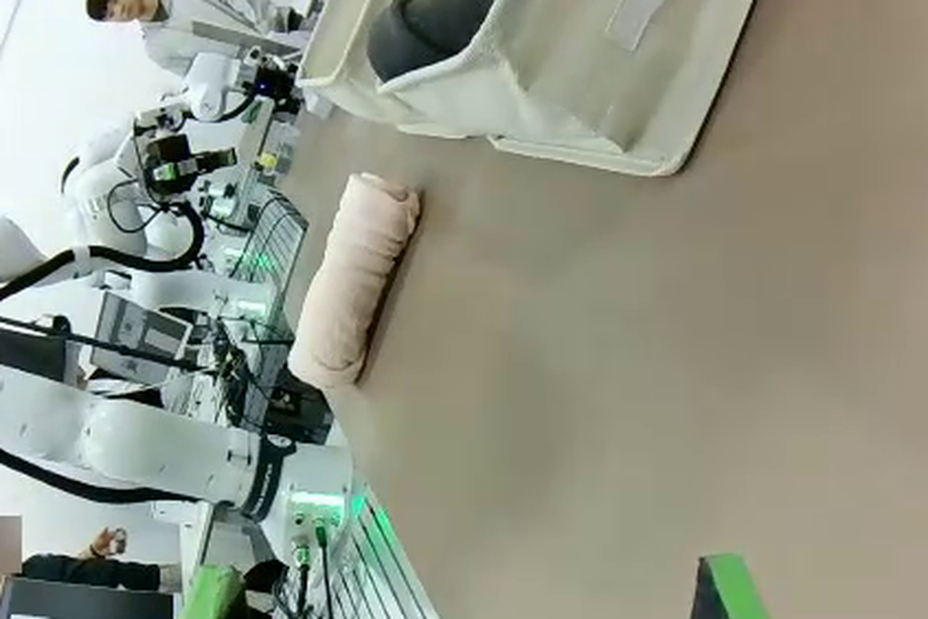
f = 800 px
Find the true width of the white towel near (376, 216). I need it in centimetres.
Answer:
About 6.3cm
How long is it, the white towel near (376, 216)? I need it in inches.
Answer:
About 8.2in
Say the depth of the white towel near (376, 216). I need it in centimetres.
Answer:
About 74.3cm
